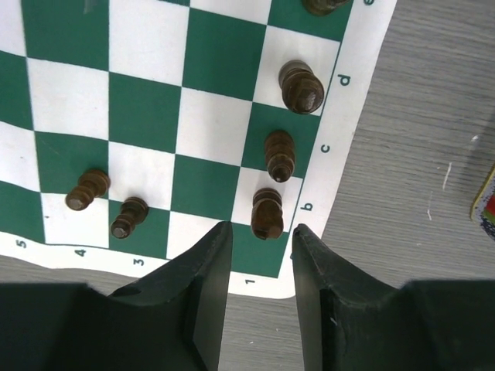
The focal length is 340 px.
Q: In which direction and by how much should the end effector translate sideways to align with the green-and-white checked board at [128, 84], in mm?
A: 68 mm left
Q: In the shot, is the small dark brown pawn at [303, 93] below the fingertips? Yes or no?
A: No
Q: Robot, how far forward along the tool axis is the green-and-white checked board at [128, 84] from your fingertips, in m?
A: Approx. 0.07 m
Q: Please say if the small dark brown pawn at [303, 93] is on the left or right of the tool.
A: Right
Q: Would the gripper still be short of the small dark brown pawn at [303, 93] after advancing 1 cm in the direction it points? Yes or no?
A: Yes
